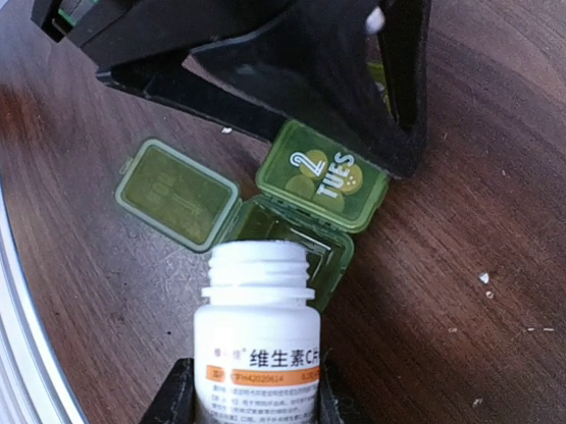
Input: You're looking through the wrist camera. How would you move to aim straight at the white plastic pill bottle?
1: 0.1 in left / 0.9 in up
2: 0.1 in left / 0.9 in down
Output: 1
